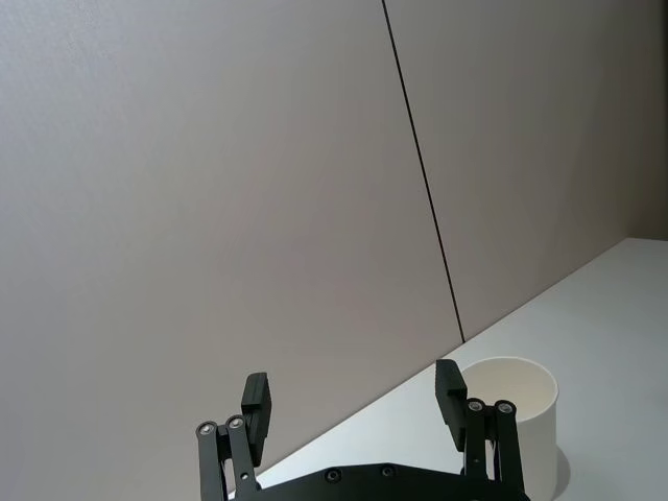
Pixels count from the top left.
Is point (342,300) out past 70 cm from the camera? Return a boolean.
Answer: False
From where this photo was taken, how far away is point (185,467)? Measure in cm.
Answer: 44.9
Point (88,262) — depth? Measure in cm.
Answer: 38.1
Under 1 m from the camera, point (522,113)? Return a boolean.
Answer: True
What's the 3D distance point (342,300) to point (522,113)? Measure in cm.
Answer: 39.2
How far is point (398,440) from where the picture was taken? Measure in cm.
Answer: 48.4
